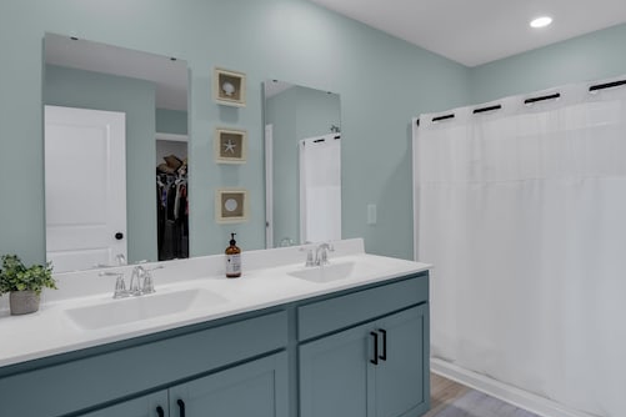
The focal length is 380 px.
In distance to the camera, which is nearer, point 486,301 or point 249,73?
point 249,73

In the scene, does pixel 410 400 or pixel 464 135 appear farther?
pixel 464 135

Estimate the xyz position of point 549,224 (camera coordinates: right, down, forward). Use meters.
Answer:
(1.39, 0.09, 2.22)

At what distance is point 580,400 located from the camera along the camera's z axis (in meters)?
2.12

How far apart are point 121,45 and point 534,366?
2823mm

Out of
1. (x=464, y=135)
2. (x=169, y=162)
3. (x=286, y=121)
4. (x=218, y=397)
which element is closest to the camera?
(x=218, y=397)

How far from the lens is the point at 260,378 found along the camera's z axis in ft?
4.73

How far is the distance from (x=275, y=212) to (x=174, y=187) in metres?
0.58

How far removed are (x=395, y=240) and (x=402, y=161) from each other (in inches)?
23.9

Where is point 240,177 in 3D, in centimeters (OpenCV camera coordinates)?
(-38, -17, 206)

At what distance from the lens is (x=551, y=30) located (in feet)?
9.06

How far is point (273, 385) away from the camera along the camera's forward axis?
148 centimetres

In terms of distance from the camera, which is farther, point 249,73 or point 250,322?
point 249,73

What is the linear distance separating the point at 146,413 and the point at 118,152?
1.05 metres

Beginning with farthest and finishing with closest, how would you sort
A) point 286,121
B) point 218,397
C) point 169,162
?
point 286,121, point 169,162, point 218,397

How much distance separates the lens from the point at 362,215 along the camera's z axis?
2.69 meters

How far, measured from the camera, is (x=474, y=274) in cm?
261

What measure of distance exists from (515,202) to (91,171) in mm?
2325

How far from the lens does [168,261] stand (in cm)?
181

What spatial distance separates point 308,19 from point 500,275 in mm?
2038

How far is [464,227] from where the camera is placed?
8.71 feet

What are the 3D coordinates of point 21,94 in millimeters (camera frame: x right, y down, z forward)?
(-1108, -437, 1489)

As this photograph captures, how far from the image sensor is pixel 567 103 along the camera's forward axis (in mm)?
2076
